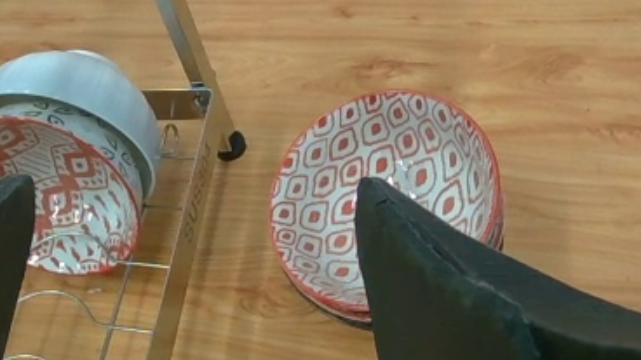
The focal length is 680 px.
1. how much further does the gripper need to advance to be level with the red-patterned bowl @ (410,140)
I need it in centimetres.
14.6 centimetres along the approach axis.
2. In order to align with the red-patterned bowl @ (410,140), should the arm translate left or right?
Pretty sure it's right.
